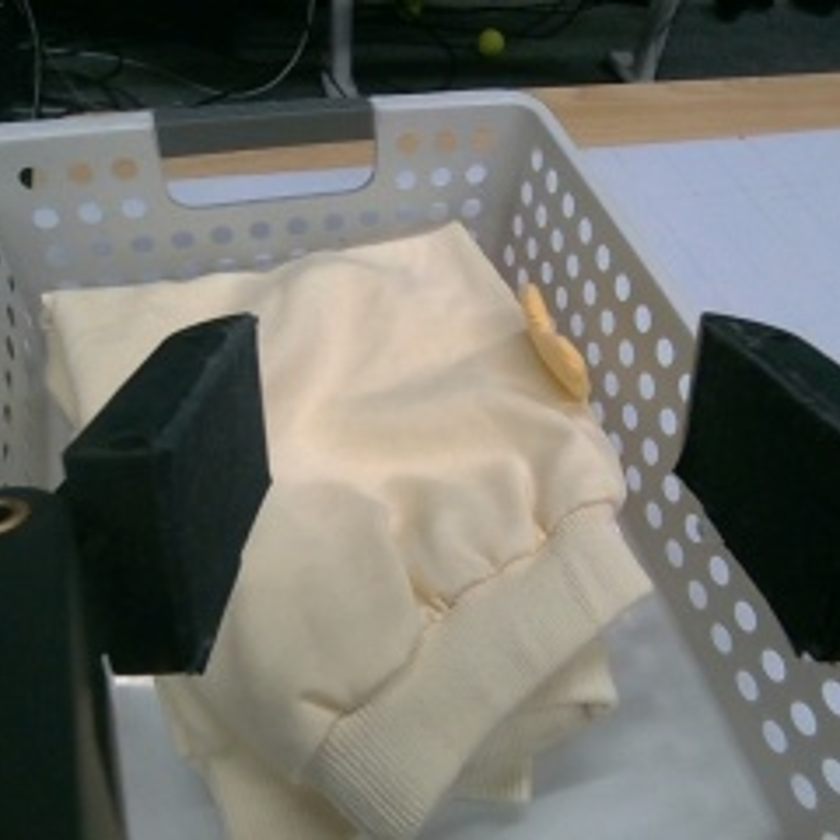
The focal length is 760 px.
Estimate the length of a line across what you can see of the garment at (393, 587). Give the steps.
Actual size ≈ 18.2 cm
Opposite edges: (280, 269), (465, 790)
Apparent size = √((465 - 280)² + (790 - 269)²) = 553 px
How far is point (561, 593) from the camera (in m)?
0.199
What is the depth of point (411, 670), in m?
0.179
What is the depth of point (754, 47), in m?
1.969
